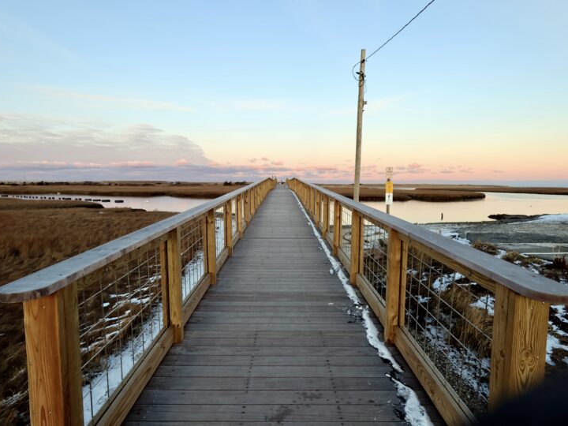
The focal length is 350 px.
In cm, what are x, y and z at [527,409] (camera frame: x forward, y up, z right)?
(55, -30, 38)

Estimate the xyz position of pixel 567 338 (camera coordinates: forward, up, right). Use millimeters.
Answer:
(4524, -1595, 3612)

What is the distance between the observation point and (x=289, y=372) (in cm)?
263

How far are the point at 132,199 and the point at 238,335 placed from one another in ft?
182

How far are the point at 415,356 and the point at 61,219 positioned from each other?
60.8 feet

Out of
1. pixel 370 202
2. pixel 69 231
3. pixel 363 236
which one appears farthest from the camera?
pixel 370 202

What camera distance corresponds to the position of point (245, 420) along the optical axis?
83.5 inches

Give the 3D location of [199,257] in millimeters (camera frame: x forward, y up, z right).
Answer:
(6703, -846, -1591)

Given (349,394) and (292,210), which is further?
(292,210)

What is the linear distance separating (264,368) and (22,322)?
14.5 ft

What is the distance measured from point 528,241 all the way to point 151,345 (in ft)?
44.9

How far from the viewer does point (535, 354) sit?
144cm

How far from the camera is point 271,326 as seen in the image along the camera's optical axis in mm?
3423

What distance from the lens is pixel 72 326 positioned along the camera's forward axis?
1.53 meters

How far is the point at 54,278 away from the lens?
1.38m

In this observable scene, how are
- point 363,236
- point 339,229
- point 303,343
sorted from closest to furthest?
point 303,343, point 363,236, point 339,229

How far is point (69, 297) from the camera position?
1511mm

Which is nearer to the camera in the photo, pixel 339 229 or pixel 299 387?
pixel 299 387

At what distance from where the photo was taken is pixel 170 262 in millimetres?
2849

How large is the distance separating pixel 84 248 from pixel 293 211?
678cm

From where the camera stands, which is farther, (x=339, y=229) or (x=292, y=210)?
(x=292, y=210)

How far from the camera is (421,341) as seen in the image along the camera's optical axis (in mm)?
4132

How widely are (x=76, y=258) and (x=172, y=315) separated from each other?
1434mm
